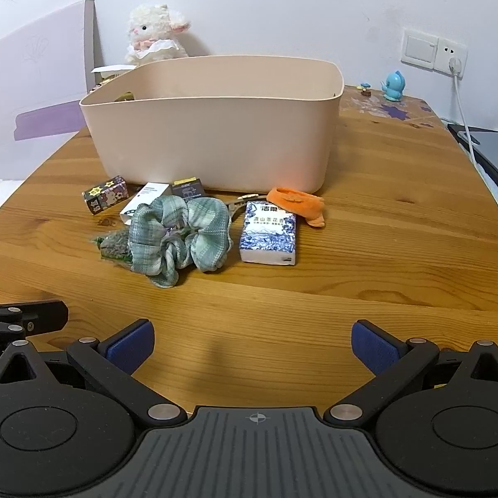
Of the blue-and-white tissue pack at (x=269, y=228) and the beige bin at (x=241, y=123), which is smaller once you account for perspective?
a) the beige bin
b) the blue-and-white tissue pack
b) the blue-and-white tissue pack
To put the white plush lamb at (x=154, y=27) where the beige bin at (x=241, y=123) is, should it go right or left in the photo?
a) left
b) right
b) right
The blue-and-white tissue pack at (x=269, y=228) is the destination. Which way should the white plush lamb at (x=154, y=27) be pushed: left or right?
a) right
b) left
a) right
Moving the blue-and-white tissue pack at (x=269, y=228) so it sits at the white plush lamb at (x=154, y=27): farther from the camera, or closer to the camera?
a) closer
b) farther
b) farther
